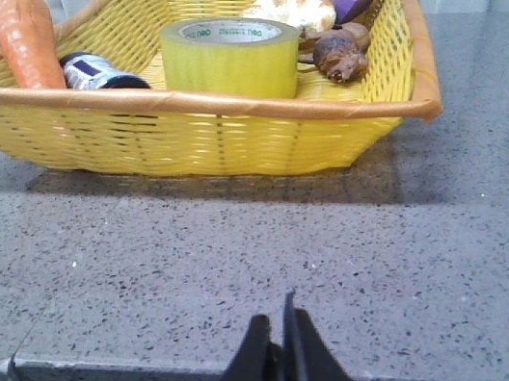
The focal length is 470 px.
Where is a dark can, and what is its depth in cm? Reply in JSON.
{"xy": [97, 70], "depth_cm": 30.9}
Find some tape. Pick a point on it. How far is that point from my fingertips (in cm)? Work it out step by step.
Where the fingertips would meet: pixel (283, 349), depth: about 11.7 cm
Tape: pixel (231, 57), depth: about 34.2 cm
Ahead = object depth - fingertip depth = 34.2 - 11.7 = 22.5 cm
Right of the fingertips: about -3.2 cm
Down from the fingertips: about -14.9 cm
Distance = sqrt(ahead^2 + right^2 + down^2) = sqrt(22.5^2 + (-3.2)^2 + (-14.9)^2) = 27.2 cm
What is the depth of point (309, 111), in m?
0.23
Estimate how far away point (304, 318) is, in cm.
10.8
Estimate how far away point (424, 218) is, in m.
0.25
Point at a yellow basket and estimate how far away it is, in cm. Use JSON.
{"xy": [207, 135], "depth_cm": 25.2}
